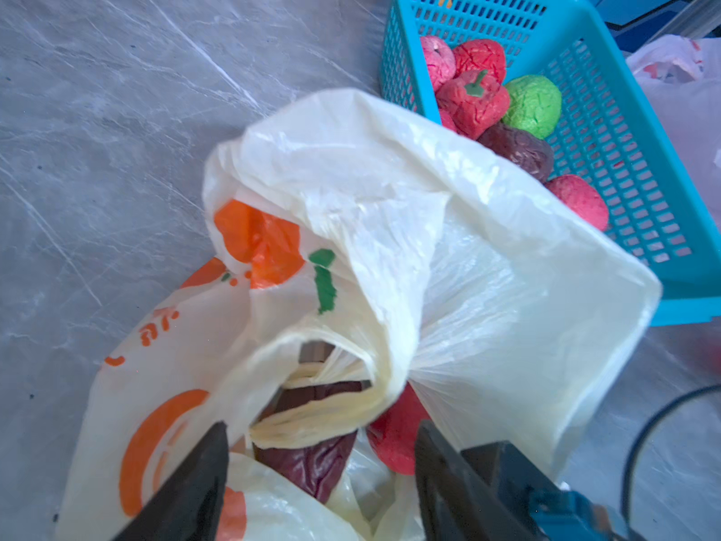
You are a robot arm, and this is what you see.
- finger-to-bag at (386, 237) gap: 64 millimeters
- jaw alignment to the teal basket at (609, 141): right by 305 millimeters, up by 53 millimeters
- forward distance from the jaw tips along the gripper's axis to the teal basket: 283 millimeters
